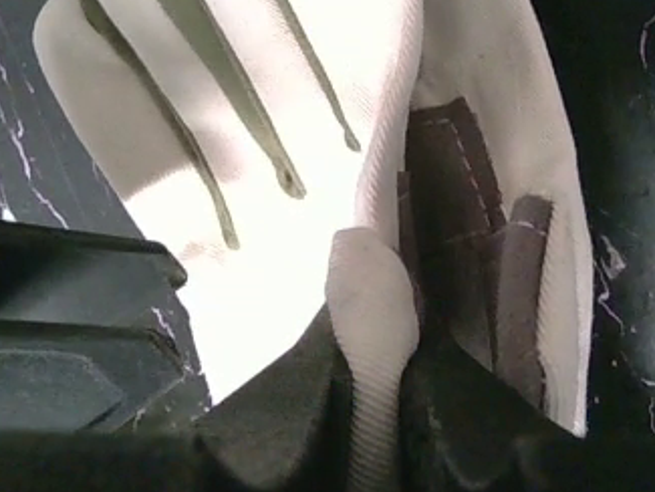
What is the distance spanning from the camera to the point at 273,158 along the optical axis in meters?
0.19

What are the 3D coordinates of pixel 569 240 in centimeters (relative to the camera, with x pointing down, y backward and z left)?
(-0.1, -15.2, -4.7)

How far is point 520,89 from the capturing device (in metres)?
0.15

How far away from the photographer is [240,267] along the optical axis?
22.2 centimetres

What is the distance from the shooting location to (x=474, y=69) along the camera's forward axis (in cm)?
15.5

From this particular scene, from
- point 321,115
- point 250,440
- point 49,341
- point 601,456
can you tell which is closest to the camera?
point 601,456

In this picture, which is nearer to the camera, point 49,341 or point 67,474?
point 67,474

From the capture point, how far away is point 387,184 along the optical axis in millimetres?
135

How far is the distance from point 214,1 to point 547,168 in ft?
0.27

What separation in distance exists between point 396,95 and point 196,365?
170 millimetres

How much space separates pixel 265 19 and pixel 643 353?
117mm

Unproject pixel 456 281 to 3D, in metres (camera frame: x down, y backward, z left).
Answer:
(0.007, -0.169, -0.028)

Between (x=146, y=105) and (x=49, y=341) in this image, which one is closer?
(x=49, y=341)

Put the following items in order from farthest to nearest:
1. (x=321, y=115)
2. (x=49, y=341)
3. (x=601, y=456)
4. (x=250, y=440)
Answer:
(x=321, y=115) → (x=49, y=341) → (x=250, y=440) → (x=601, y=456)

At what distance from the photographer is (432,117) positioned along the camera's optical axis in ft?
0.53

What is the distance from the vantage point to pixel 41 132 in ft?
0.94

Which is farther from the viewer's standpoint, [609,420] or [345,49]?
[609,420]

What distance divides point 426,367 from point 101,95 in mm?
144

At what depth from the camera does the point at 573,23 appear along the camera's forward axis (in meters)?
0.16

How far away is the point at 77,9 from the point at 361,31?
93 mm

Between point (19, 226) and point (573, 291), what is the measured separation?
5.05 inches

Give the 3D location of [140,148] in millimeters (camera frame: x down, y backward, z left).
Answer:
(-26, -215, 50)

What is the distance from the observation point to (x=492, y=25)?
0.15 metres
